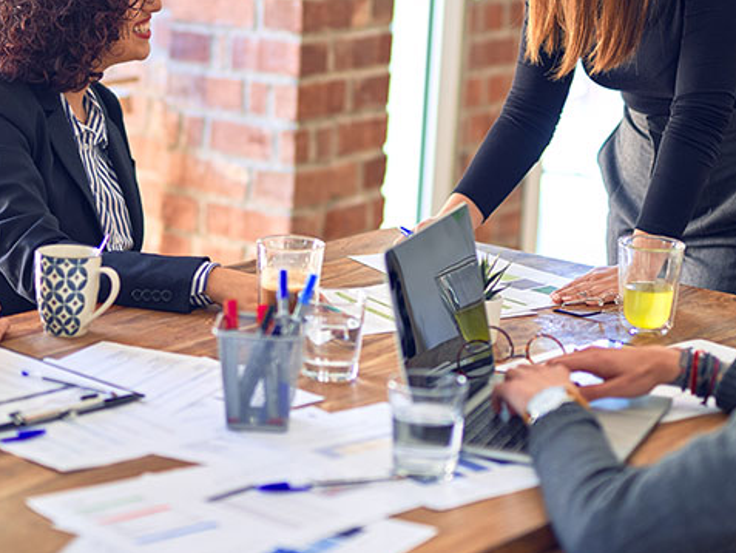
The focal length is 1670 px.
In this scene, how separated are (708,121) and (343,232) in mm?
1422

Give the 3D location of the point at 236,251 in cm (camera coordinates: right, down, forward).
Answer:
(-28, -6, 360)

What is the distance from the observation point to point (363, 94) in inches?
144

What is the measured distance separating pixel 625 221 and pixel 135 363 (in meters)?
1.09

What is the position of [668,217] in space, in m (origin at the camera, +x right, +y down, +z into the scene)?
(0.43, -0.09, 2.41)

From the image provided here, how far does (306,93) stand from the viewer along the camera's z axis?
3.48 meters

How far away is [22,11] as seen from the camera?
2.20 m

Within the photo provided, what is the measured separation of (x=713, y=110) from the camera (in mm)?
2419

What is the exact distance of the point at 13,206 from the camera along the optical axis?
2.08m

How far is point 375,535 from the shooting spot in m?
1.46

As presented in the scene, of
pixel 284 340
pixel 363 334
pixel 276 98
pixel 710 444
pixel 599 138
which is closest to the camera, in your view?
pixel 710 444

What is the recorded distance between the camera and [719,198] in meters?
2.58

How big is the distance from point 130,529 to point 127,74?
224 centimetres

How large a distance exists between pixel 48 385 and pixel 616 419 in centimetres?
61

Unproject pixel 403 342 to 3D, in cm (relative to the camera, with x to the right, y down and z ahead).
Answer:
(4, 7, 183)

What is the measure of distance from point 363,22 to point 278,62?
9.9 inches

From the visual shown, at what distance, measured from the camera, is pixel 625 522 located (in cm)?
144

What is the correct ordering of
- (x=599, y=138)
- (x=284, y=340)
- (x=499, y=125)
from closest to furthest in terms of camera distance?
(x=284, y=340), (x=499, y=125), (x=599, y=138)

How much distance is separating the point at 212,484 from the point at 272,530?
0.11 metres

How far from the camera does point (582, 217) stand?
4.62 meters

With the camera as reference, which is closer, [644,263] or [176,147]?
[644,263]

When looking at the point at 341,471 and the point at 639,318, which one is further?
the point at 639,318
